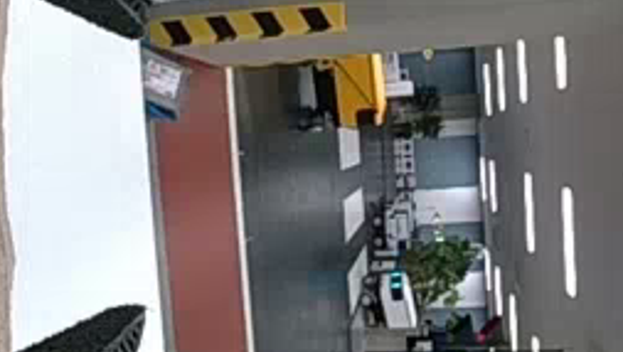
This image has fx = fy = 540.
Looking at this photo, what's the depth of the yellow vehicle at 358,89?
roughly 463 centimeters
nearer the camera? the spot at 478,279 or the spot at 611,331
the spot at 611,331
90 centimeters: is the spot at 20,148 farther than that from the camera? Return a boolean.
false
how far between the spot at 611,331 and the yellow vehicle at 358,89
roughly 323 centimeters
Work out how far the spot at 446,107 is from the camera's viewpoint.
roughly 940 centimeters
